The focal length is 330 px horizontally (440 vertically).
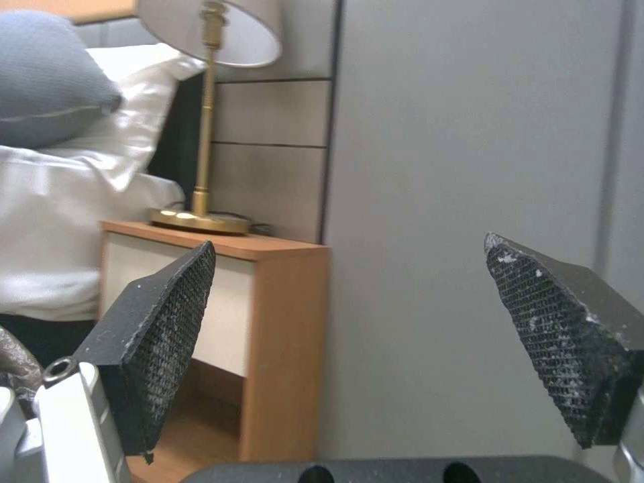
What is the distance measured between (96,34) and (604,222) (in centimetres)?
149.7

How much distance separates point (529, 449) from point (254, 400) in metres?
0.56

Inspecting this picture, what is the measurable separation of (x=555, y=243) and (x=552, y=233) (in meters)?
0.02

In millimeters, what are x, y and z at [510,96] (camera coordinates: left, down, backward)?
(-355, -203, -609)

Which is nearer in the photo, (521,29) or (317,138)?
(521,29)

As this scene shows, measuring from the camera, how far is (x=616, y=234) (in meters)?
0.58

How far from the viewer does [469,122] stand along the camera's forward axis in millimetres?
646

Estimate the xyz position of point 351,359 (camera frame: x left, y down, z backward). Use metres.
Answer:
(-0.070, 0.216, -0.791)

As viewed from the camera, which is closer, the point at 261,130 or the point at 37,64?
the point at 37,64

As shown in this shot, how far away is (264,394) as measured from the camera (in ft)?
1.87

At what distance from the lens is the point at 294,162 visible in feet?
2.76

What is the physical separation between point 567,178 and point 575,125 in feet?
0.23

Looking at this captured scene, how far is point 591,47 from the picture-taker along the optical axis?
0.55 m

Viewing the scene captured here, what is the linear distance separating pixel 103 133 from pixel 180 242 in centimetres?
32.7

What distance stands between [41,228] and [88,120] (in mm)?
192

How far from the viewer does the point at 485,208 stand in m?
0.66

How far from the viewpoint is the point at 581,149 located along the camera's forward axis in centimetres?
57.9

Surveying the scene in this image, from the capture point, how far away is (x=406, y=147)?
2.312 feet

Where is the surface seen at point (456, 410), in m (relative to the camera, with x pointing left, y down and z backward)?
(-0.291, 0.277, -0.702)

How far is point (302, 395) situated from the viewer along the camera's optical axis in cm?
72.0
